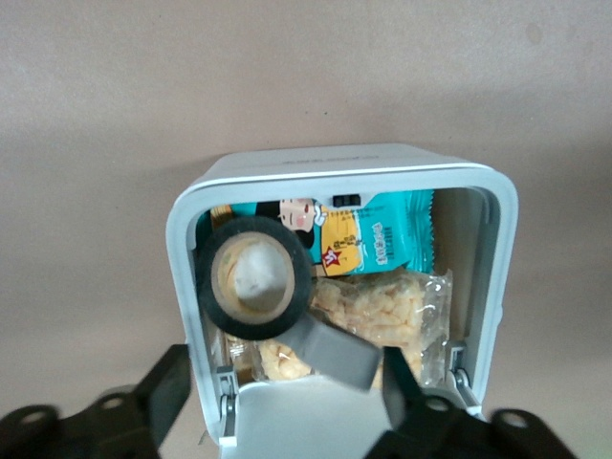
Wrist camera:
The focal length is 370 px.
[INFO] nearer item, pixel (324, 407) vs pixel (567, 177): pixel (324, 407)
[INFO] camera depth of pixel (370, 144): 0.25 m
[INFO] viewer distance to pixel (403, 435): 0.09 m
[INFO] depth to pixel (104, 359): 0.31 m
[INFO] estimated depth of pixel (516, 177): 0.28 m
[INFO] pixel (507, 257) camera distance: 0.16 m
